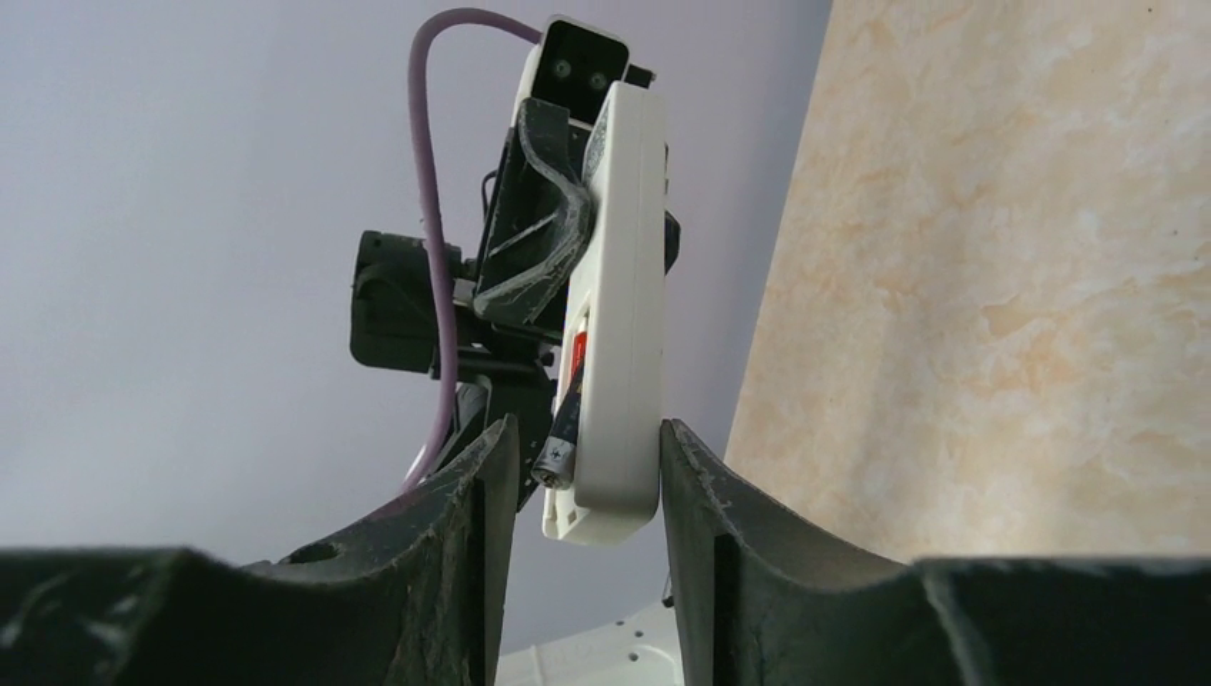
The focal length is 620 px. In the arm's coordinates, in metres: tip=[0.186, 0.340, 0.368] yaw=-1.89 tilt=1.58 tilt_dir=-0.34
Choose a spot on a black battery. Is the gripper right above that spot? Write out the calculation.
Black battery: pixel (559, 436)
Spot straight below the gripper: (589, 432)
Gap right in the picture: about -0.004 m
Gap up in the picture: about 0.001 m
Picture right, in the arm's axes = (cos(yaw), sin(yaw)) = (cos(-1.89), sin(-1.89)) = (-0.314, -0.949)
Picture up, in the arm's axes = (-sin(yaw), cos(yaw)) = (0.949, -0.314)
Move = gap right * picture right + gap up * picture up = -0.004 * (-0.314, -0.949) + 0.001 * (0.949, -0.314) = (0.002, 0.003) m
New position = tip + move = (0.186, 0.340) + (0.002, 0.003) = (0.188, 0.343) m
Distance to move = sqrt(0.002^2 + 0.003^2) = 0.004 m
Lined up (within 0.02 m)? 0.004 < 0.02, so yes
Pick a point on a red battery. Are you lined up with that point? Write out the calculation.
Red battery: pixel (580, 353)
Spot straight below the gripper: (589, 432)
Gap right in the picture: about -0.001 m
Gap up in the picture: about 0.026 m
Picture right, in the arm's axes = (cos(yaw), sin(yaw)) = (cos(-1.89), sin(-1.89)) = (-0.314, -0.949)
Picture up, in the arm's axes = (-sin(yaw), cos(yaw)) = (0.949, -0.314)
Move = gap right * picture right + gap up * picture up = -0.001 * (-0.314, -0.949) + 0.026 * (0.949, -0.314) = (0.025, -0.007) m
New position = tip + move = (0.186, 0.340) + (0.025, -0.007) = (0.211, 0.333) m
Distance to move = sqrt(0.025^2 + (-0.007)^2) = 0.026 m
Lined up (within 0.02 m)? 0.026 >= 0.02, so no
